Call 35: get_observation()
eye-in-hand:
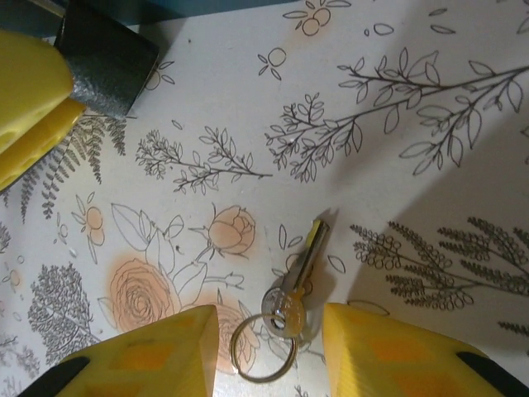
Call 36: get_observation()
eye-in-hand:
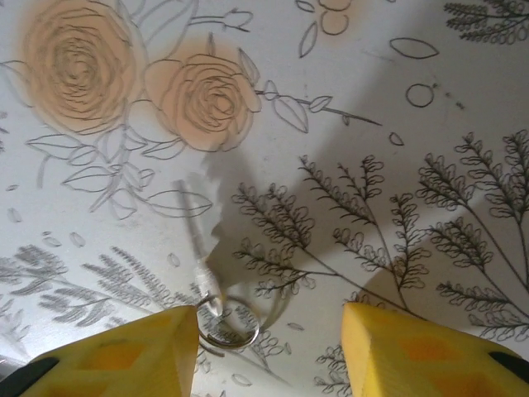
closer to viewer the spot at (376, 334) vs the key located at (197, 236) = spot at (376, 334)
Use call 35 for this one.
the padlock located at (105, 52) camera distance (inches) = 4.1
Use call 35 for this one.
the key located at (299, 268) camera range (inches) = 3.9
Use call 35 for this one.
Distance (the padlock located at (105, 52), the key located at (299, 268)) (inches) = 3.7
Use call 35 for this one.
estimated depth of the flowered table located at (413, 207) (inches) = 3.3
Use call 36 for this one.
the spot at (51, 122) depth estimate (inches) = 3.9
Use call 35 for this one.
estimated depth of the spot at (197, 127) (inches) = 4.5
